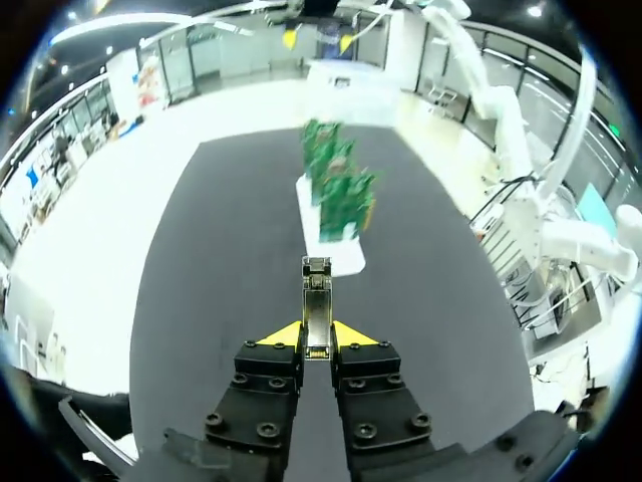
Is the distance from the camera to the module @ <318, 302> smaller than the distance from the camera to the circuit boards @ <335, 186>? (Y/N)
Y
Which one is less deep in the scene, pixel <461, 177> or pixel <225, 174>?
pixel <225, 174>
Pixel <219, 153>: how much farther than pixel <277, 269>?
about 214mm
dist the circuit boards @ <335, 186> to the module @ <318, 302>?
about 142mm
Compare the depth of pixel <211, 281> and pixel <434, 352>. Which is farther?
pixel <211, 281>
